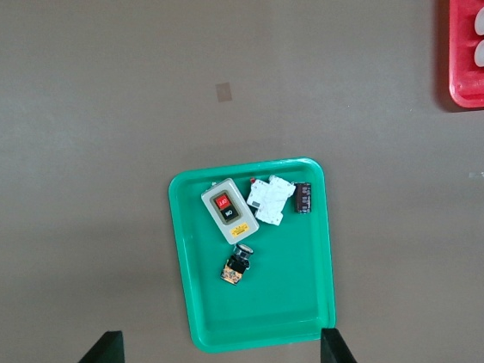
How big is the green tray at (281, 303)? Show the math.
True size ≈ 32.7 cm
Edge pixels: (243, 164), (266, 345)
Apparent size = √((266 − 243)² + (345 − 164)²) = 182 px
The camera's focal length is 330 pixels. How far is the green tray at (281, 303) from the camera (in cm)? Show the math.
Depth = focal length × true size / apparent size = 330 × 32.7 / 182 = 59.3 cm
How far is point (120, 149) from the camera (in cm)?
57.2
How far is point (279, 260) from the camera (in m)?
0.609
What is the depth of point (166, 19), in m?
0.542
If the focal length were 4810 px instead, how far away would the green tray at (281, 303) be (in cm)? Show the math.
Depth = focal length × true size / apparent size = 4810 × 32.7 / 182 = 864.2 cm
